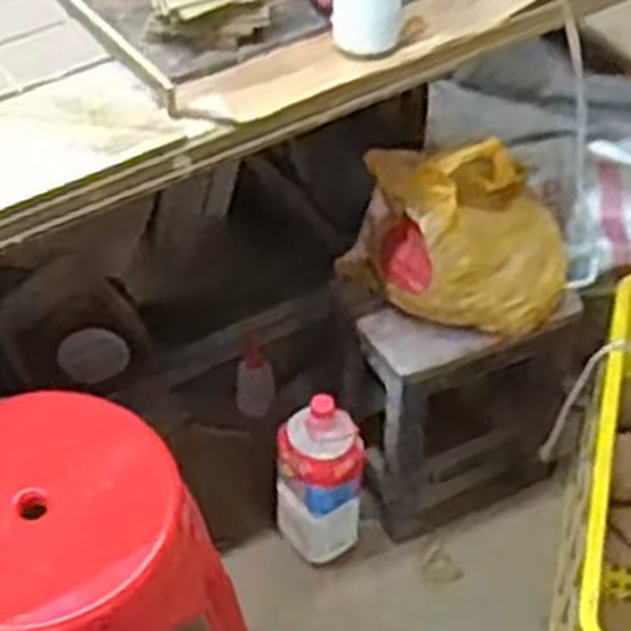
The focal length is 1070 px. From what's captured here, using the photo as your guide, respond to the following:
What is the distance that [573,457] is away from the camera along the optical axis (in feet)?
5.159

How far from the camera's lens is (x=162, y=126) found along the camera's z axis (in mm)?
1104

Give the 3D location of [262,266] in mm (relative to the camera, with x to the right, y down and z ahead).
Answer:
(-93, -81, 1849)

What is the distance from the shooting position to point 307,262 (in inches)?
72.49

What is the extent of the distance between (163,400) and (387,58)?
769 millimetres

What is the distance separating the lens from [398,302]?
1.381 m

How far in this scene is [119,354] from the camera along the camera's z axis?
178.6 centimetres

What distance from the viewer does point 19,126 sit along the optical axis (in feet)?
3.631

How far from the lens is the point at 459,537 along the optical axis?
153.0cm

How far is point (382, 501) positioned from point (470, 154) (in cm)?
52.2

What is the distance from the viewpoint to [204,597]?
43.51 inches

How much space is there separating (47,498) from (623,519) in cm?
86.1

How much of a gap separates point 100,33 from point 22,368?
0.740 m

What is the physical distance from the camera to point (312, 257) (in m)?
1.842

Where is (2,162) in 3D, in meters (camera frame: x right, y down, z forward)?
(-0.314, -0.153, 1.074)

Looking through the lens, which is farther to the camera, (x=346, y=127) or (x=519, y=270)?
(x=346, y=127)

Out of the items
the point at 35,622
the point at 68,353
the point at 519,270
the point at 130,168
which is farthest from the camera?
the point at 68,353

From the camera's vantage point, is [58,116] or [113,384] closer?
[58,116]

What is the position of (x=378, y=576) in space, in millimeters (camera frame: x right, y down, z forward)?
(89, 371, 1505)

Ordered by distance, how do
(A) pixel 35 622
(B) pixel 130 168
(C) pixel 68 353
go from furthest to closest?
(C) pixel 68 353
(B) pixel 130 168
(A) pixel 35 622

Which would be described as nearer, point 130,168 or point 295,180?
point 130,168

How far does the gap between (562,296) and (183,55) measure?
22.29 inches

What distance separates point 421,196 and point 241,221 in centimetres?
57.2
